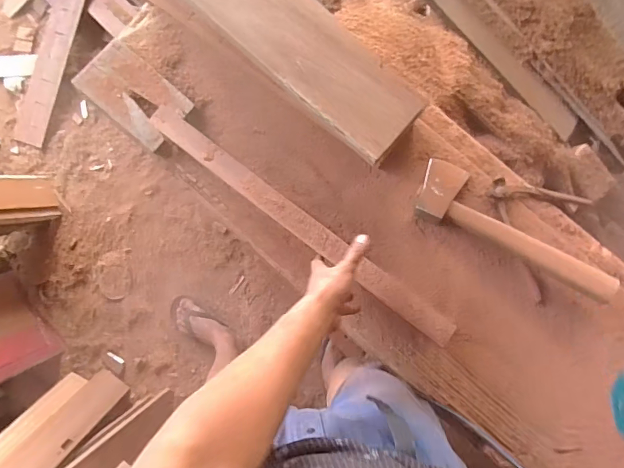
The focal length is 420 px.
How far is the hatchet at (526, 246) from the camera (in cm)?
71.6
